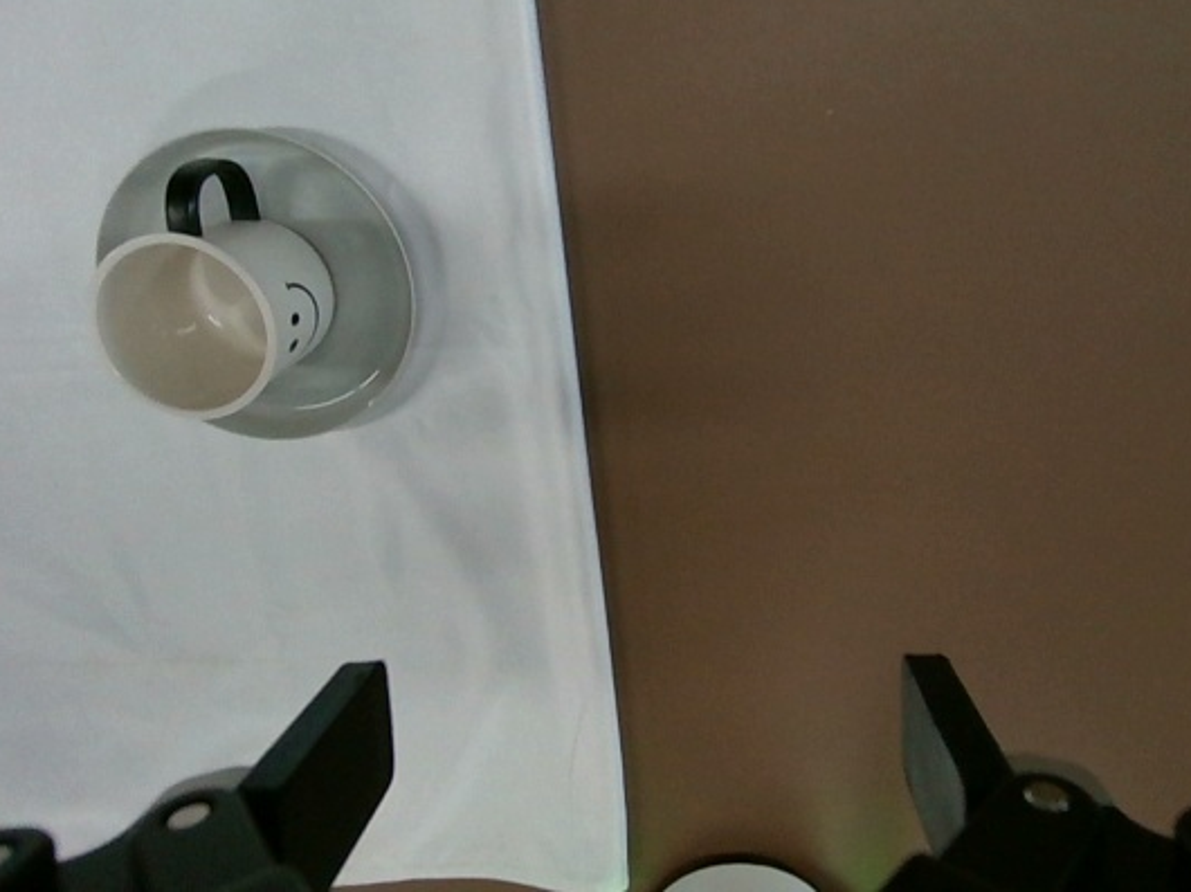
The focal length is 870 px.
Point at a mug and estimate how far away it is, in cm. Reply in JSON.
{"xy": [207, 313], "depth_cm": 51.8}
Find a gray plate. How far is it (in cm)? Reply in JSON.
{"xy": [306, 189], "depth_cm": 49.3}
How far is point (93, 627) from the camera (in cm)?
59.4
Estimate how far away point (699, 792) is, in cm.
61.3
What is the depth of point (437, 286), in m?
0.514
